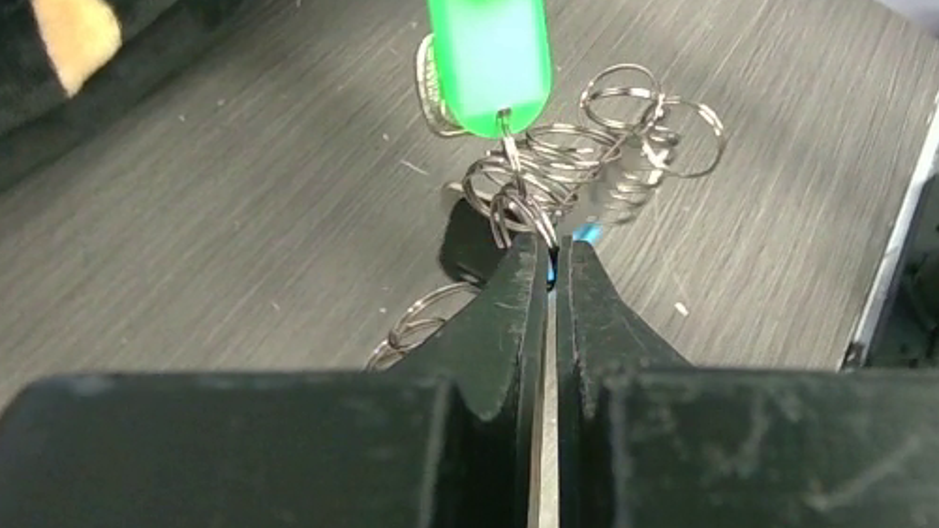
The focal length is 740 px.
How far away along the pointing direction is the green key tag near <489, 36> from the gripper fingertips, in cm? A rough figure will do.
2
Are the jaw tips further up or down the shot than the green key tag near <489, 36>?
down
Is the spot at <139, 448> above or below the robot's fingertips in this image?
below
